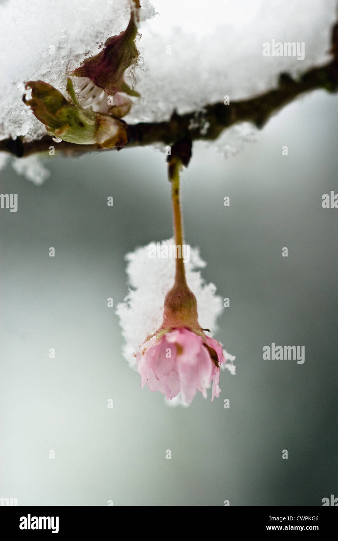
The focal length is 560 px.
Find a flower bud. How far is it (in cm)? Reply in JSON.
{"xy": [73, 117], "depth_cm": 8.7}
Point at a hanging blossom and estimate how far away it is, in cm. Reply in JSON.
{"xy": [179, 328], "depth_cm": 9.6}
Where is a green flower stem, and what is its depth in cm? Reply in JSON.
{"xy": [177, 217], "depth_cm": 10.3}
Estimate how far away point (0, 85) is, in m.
0.099
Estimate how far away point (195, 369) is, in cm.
8.9
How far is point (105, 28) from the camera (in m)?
0.099
